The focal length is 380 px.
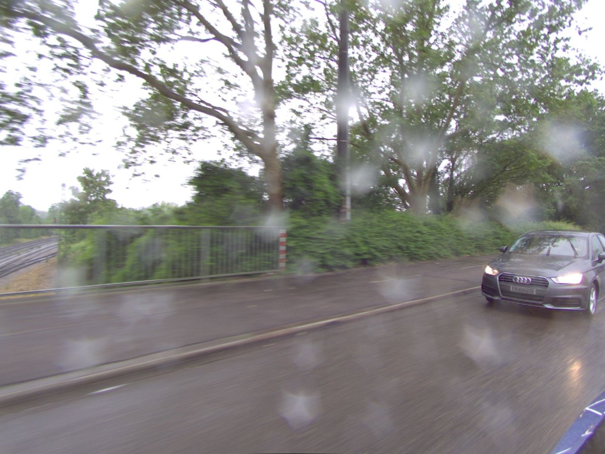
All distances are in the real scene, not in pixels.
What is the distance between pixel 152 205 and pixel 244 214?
8259 millimetres

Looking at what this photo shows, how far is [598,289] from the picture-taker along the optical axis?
20.9ft

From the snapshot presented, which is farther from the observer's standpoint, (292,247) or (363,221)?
(363,221)

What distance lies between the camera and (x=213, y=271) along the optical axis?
8.73 m

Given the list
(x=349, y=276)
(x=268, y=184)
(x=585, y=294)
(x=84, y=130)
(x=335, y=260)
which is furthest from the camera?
(x=84, y=130)

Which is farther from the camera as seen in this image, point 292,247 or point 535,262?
point 292,247

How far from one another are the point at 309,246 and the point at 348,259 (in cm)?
187

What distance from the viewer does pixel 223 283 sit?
26.1 feet

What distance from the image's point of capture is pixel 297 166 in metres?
11.3

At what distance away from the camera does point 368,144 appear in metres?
16.0

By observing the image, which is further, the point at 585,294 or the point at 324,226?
the point at 324,226

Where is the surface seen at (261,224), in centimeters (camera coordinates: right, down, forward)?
(-104, -6, 958)

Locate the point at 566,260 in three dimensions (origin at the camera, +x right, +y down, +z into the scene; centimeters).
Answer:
(438, 53, 631)

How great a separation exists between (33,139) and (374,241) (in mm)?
11033

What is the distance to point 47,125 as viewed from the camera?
11.8 metres

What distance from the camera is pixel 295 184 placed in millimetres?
11099

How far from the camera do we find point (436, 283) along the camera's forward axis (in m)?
8.57

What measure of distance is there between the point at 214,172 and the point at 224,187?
0.56 meters

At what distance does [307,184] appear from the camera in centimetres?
1100

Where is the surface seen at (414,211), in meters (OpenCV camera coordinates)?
(4.98, -0.65, 16.70)

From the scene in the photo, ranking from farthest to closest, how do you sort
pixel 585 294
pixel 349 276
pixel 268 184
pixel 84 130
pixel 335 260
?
pixel 84 130
pixel 268 184
pixel 335 260
pixel 349 276
pixel 585 294

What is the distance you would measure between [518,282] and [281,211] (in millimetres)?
6661

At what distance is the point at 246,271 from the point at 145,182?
720cm
